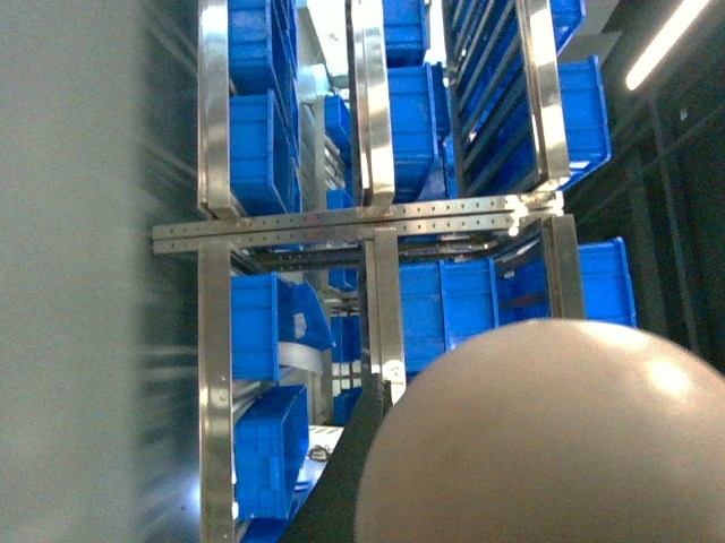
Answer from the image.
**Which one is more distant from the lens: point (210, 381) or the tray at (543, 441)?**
Point (210, 381)

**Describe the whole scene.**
Metal shelving with perforated silvery rails holds many blue plastic bins on several levels. A large, smooth, pale beige rounded object fills the lower right corner close to the camera, and a blurry grey surface runs down the left side. A bright strip light shines at the upper right.

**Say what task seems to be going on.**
The camera seems to be moving near storage racks, perhaps to pick or place items, but the exact task isn't clear.

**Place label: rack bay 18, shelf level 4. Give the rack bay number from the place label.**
The rack bay number is 18.

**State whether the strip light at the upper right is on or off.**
On

